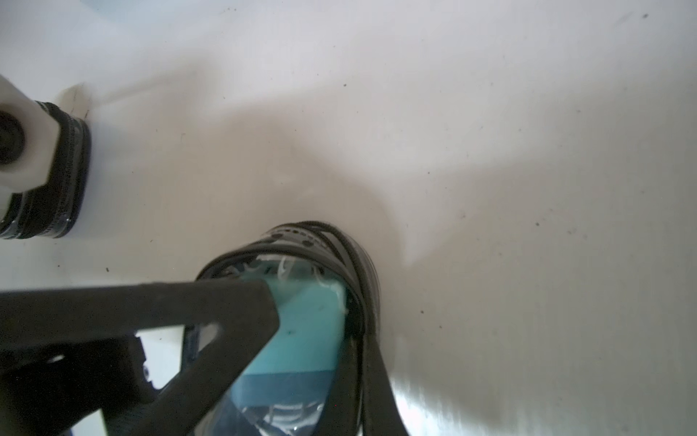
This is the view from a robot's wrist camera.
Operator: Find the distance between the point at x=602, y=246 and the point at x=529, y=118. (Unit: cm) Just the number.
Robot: 5.4
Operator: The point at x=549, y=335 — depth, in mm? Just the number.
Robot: 94
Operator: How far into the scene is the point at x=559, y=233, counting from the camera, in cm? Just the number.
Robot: 9.5
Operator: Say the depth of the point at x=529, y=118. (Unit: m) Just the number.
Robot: 0.102
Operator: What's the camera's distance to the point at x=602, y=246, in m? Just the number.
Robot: 0.091
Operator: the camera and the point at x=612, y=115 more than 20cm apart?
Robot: No.
